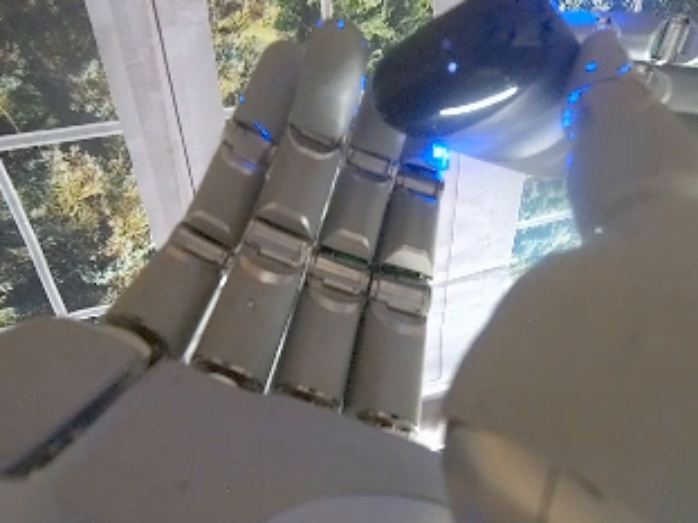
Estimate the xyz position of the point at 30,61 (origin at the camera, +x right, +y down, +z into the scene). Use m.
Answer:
(-0.276, -0.160, 0.439)

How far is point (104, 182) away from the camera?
0.512 meters

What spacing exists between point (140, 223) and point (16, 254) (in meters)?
0.125

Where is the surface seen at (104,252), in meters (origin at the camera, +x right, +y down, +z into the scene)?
(-0.268, -0.009, 0.550)

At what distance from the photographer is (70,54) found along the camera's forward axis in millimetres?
446

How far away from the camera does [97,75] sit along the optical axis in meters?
0.461

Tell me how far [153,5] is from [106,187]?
172mm

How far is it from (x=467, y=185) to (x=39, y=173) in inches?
19.01

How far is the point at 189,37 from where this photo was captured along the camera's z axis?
1.540 ft

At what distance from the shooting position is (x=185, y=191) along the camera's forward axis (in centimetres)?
54.1

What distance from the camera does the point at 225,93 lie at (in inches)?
19.87

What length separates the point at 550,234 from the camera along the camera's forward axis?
0.746 meters

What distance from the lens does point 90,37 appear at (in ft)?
1.455

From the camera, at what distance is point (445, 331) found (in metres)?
0.775

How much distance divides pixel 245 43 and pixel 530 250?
486 mm

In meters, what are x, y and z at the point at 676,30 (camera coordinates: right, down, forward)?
(0.137, -0.089, 0.212)
